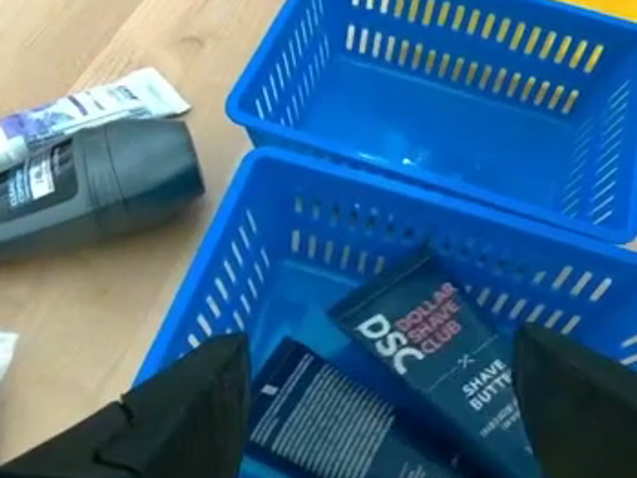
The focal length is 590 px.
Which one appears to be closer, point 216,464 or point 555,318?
point 216,464

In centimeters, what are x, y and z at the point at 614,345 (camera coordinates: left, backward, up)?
(-10.4, -20.5, -3.7)

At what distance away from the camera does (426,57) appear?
294 millimetres

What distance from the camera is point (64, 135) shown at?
9.28 inches

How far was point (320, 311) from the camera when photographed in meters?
0.236

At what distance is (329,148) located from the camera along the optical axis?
209 millimetres

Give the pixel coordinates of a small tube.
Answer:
[73, 114]

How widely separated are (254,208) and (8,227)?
9.3 centimetres

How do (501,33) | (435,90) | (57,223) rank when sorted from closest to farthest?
1. (57,223)
2. (501,33)
3. (435,90)

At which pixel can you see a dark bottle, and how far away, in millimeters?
(64, 196), 218 millimeters

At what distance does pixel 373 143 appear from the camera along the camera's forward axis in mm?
282

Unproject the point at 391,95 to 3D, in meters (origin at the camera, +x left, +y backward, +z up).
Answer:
(-0.037, -0.298, 0.072)

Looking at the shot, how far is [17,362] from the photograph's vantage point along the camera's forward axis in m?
0.224

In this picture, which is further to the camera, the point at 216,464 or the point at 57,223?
the point at 57,223

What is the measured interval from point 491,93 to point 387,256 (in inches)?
4.83

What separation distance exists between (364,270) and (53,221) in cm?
11.9

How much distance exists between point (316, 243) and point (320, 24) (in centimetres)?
11.3

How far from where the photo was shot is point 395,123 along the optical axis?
0.289 m

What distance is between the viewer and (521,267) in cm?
21.0
